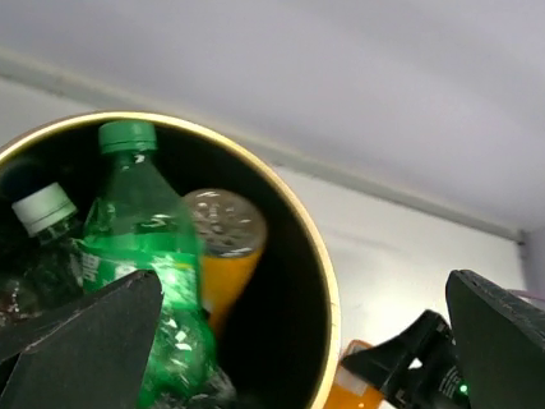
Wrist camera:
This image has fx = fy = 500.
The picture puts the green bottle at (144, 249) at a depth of 0.270 metres.
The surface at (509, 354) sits 0.093 metres from the camera.
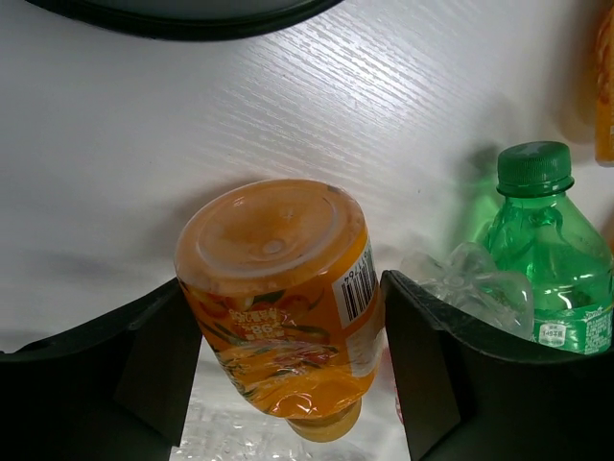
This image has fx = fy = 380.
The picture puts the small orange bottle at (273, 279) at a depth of 0.104 metres.
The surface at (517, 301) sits 0.156 metres from the camera.
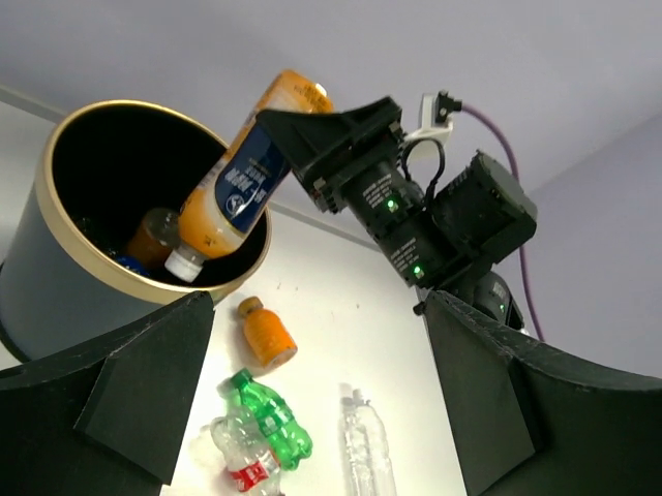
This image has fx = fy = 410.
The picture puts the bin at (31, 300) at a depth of 0.380 metres.
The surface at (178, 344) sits 0.120 metres from the camera.
